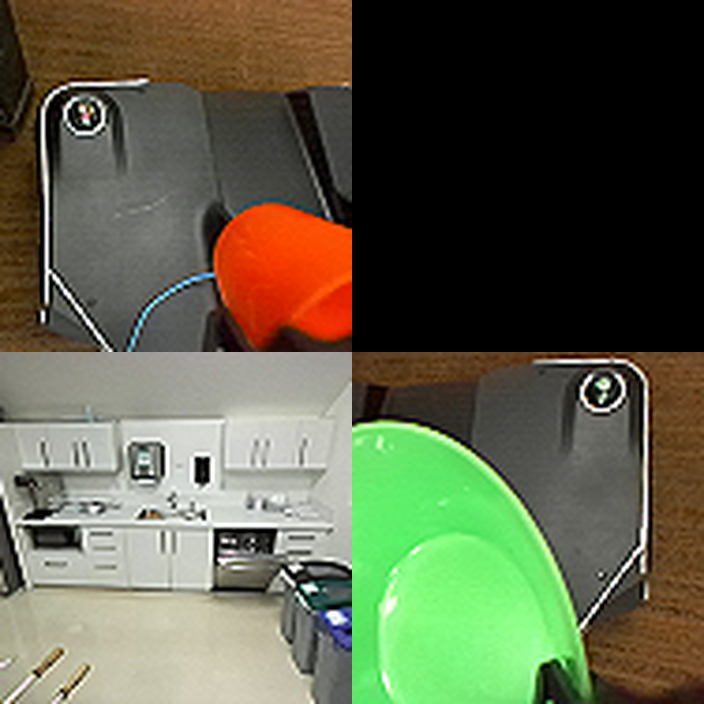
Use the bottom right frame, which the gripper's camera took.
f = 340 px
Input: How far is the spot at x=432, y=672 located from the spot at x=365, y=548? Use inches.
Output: 2.9 inches
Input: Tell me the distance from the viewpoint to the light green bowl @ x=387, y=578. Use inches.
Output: 7.2 inches
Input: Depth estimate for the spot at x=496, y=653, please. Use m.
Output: 0.155 metres
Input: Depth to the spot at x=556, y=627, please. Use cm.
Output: 12.8 centimetres
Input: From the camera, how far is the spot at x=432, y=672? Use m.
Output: 0.167 metres
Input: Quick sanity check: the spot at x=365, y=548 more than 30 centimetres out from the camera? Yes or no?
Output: no
